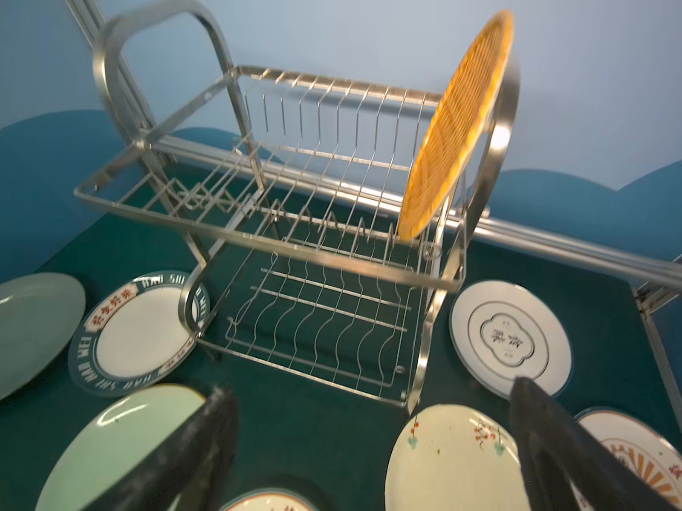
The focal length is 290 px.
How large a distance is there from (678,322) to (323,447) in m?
0.641

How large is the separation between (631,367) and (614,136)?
35.7 cm

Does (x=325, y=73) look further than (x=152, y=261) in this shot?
No

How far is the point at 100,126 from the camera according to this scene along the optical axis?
2.191 feet

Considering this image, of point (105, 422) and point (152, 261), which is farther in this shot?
point (152, 261)

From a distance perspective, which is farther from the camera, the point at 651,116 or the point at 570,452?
the point at 651,116

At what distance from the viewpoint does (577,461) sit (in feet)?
0.215

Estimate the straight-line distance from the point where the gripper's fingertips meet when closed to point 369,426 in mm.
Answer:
377

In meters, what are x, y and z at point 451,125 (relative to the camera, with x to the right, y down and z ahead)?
(0.091, -0.099, 0.222)

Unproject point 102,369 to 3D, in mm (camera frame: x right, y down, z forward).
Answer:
(-365, 163, 487)

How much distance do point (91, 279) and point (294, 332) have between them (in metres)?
0.422

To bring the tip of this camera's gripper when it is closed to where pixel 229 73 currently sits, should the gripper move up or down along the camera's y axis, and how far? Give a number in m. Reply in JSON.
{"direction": "up", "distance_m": 0.259}

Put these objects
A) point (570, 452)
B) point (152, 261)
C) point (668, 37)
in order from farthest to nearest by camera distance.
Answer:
point (152, 261), point (668, 37), point (570, 452)

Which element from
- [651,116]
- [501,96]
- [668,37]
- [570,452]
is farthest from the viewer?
[651,116]

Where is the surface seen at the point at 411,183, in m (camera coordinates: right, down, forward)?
(0.080, -0.075, 0.309)

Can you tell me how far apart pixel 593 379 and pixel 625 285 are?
0.227 meters

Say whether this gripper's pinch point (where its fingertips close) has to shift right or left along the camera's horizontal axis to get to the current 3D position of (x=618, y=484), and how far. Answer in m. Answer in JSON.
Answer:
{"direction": "right", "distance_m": 0.048}

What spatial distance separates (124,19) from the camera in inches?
9.82

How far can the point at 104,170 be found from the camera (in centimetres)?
25.7

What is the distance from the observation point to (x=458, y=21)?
370 millimetres

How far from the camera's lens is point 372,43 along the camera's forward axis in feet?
1.409

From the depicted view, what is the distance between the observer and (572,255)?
20.29 inches

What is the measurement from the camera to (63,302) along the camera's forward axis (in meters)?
0.565

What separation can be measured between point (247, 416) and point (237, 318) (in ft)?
0.505

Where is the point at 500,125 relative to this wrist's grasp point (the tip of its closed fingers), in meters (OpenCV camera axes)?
(0.097, -0.126, 0.080)

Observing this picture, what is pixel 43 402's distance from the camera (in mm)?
475

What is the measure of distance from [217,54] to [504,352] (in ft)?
1.883
